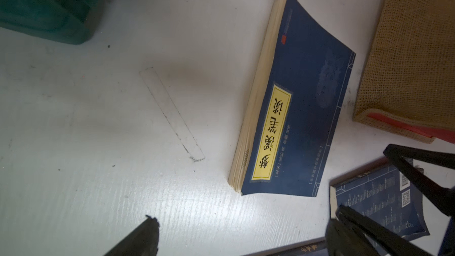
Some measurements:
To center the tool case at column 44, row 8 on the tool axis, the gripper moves 9.6 cm to the left and 10.1 cm up.
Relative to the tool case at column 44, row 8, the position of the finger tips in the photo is lower.
